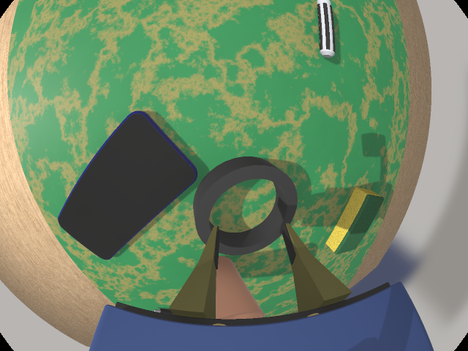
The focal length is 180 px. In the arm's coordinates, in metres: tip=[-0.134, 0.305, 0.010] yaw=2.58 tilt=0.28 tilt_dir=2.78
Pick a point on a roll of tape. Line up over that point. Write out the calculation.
Roll of tape: at (232, 177)
Spot straight below the gripper: (229, 191)
Gap right in the picture ≈ -0.003 m
Gap up in the picture ≈ 0.025 m
Picture right, in the arm's axes = (cos(yaw), sin(yaw)) = (cos(2.58), sin(2.58)) = (-0.846, 0.533)
Picture up, in the arm's axes = (-sin(yaw), cos(yaw)) = (-0.533, -0.846)
Move = gap right × picture right + gap up × picture up = -0.003 × (-0.846, 0.533) + 0.025 × (-0.533, -0.846) = (-0.011, -0.023) m
Target = tip + move = (-0.134, 0.305) + (-0.011, -0.023) = (-0.145, 0.282) m
Length of the move = √((-0.011)² + (-0.023)²) = 0.025 m
Lined up before the move (within 0.02 m)? 0.025 ≥ 0.02, so no
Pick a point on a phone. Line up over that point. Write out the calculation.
Phone: at (126, 186)
Spot straight below the gripper: (229, 191)
Gap right in the picture ≈ -0.090 m
Gap up in the picture ≈ 0.023 m
Picture right, in the arm's axes = (cos(yaw), sin(yaw)) = (cos(2.58), sin(2.58)) = (-0.846, 0.533)
Picture up, in the arm's axes = (-sin(yaw), cos(yaw)) = (-0.533, -0.846)
Move = gap right × picture right + gap up × picture up = -0.090 × (-0.846, 0.533) + 0.023 × (-0.533, -0.846) = (0.064, -0.067) m
Target = tip + move = (-0.134, 0.305) + (0.064, -0.067) = (-0.070, 0.238) m
Length of the move = √(0.064² + (-0.067)²) = 0.093 m
Lined up before the move (within 0.02 m)? 0.093 ≥ 0.02, so no
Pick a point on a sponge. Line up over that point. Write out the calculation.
Sponge: at (355, 220)
Spot straight below the gripper: (229, 191)
Gap right in the picture ≈ 0.183 m
Gap up in the picture ≈ -0.073 m
Picture right, in the arm's axes = (cos(yaw), sin(yaw)) = (cos(2.58), sin(2.58)) = (-0.846, 0.533)
Picture up, in the arm's axes = (-sin(yaw), cos(yaw)) = (-0.533, -0.846)
Move = gap right × picture right + gap up × picture up = 0.183 × (-0.846, 0.533) + (-0.073) × (-0.533, -0.846) = (-0.116, 0.159) m
Target = tip + move = (-0.134, 0.305) + (-0.116, 0.159) = (-0.250, 0.464) m
Length of the move = √((-0.116)² + 0.159²) = 0.197 m
Lined up before the move (within 0.02 m)? 0.197 ≥ 0.02, so no
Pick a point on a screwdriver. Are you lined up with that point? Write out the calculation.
Screwdriver: at (326, 28)
Spot straight below the gripper: (229, 191)
Gap right in the picture ≈ 0.099 m
Gap up in the picture ≈ 0.163 m
Picture right, in the arm's axes = (cos(yaw), sin(yaw)) = (cos(2.58), sin(2.58)) = (-0.846, 0.533)
Picture up, in the arm's axes = (-sin(yaw), cos(yaw)) = (-0.533, -0.846)
Move = gap right × picture right + gap up × picture up = 0.099 × (-0.846, 0.533) + 0.163 × (-0.533, -0.846) = (-0.171, -0.085) m
Target = tip + move = (-0.134, 0.305) + (-0.171, -0.085) = (-0.305, 0.220) m
Length of the move = √((-0.171)² + (-0.085)²) = 0.191 m
Lined up (within 0.02 m)? 0.191 ≥ 0.02, so no
